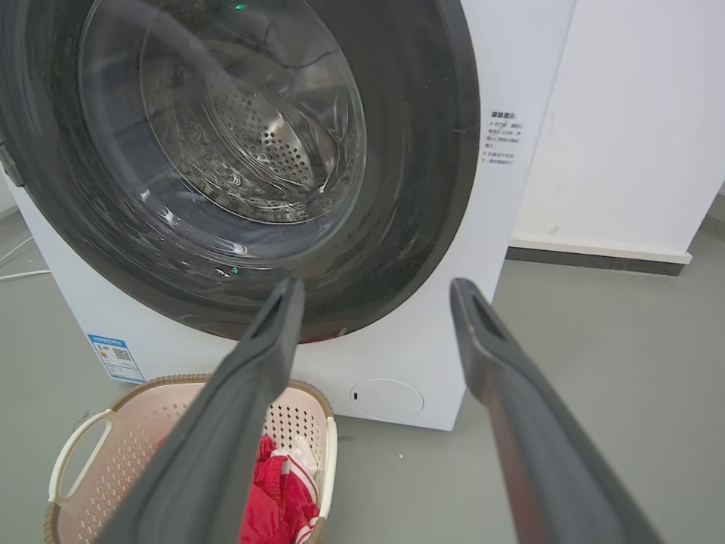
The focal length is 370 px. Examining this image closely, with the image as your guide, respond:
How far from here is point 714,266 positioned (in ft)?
3.411

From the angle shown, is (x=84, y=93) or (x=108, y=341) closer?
(x=84, y=93)

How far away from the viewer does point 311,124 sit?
412mm

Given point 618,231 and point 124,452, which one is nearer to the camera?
point 124,452

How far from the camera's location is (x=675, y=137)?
0.824 m

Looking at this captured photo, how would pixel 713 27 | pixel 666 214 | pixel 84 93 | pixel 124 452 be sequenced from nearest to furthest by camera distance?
pixel 84 93 < pixel 124 452 < pixel 713 27 < pixel 666 214

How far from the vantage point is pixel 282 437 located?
1.961ft

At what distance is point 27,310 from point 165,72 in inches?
33.34

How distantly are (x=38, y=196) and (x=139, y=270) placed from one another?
134mm

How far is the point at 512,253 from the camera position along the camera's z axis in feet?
3.502

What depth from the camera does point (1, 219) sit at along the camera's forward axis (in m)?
1.157

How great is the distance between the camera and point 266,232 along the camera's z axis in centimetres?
46.8

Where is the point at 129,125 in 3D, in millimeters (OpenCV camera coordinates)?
(-264, -167, 420)

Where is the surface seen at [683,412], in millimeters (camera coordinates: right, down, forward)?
(591, 260, 656)

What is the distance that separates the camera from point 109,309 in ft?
1.879

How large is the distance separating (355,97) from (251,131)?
16.1 centimetres

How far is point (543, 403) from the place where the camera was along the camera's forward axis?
0.072m

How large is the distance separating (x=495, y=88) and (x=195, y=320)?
1.452ft

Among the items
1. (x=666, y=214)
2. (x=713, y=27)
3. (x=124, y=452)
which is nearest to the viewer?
(x=124, y=452)

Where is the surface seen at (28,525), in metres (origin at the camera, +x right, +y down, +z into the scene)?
(-0.484, 0.367, 0.521)

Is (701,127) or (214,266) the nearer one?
(214,266)

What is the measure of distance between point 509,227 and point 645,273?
91.5 cm

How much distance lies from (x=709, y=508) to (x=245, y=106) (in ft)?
2.812
